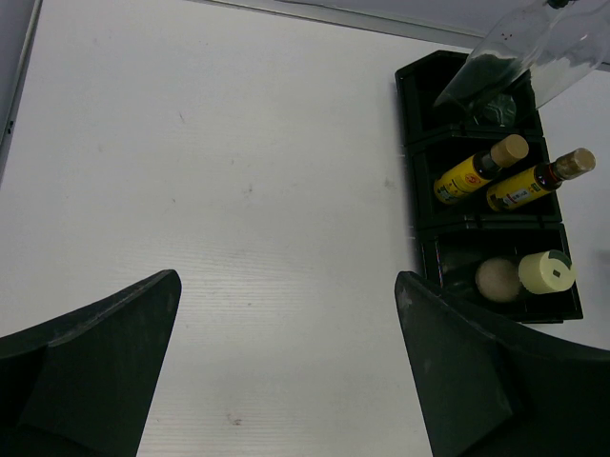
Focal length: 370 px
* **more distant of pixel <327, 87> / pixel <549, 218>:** Pixel <327, 87>.
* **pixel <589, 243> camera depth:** 56.0 centimeters.
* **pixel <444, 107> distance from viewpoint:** 48.5 centimeters.
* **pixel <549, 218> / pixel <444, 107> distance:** 19.3 centimeters.
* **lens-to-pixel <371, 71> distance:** 56.4 centimeters.
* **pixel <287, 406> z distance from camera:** 42.4 centimeters.
